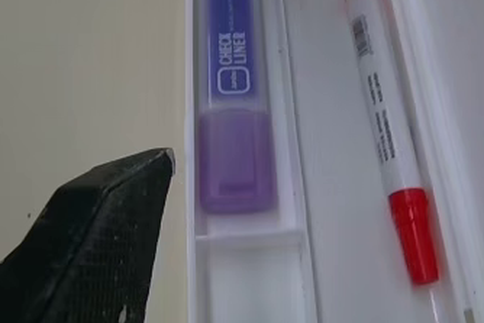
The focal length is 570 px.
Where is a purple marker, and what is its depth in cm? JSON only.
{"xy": [234, 125], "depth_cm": 20.3}
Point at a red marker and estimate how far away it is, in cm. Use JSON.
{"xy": [407, 200], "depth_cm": 21.0}
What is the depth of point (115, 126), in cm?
22.6
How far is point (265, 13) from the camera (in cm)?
25.2
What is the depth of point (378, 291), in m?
0.20
